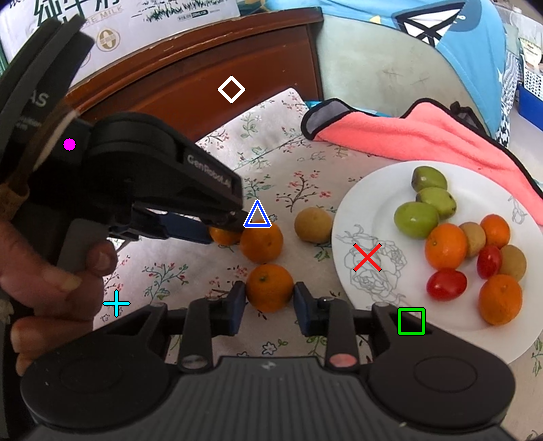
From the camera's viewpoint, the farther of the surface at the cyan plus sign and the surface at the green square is the surface at the cyan plus sign.
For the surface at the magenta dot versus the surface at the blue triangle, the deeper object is the surface at the blue triangle.
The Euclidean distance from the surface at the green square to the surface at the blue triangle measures 18.0 centimetres.
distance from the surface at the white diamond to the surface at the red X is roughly 27.9 centimetres
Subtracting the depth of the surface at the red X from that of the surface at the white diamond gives 14.0 centimetres.
